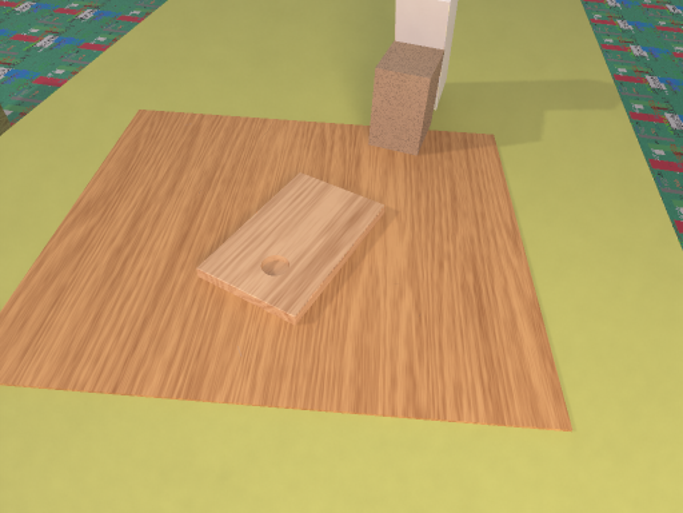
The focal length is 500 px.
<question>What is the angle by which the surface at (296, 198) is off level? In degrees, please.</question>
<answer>0</answer>
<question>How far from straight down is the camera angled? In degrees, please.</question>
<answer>44</answer>
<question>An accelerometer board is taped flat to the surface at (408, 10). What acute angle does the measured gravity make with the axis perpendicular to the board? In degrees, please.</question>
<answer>69</answer>
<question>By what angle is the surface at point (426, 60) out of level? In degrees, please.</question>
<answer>0</answer>
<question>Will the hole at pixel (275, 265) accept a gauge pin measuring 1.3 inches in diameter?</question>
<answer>no</answer>
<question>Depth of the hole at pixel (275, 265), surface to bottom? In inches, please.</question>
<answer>0.2</answer>
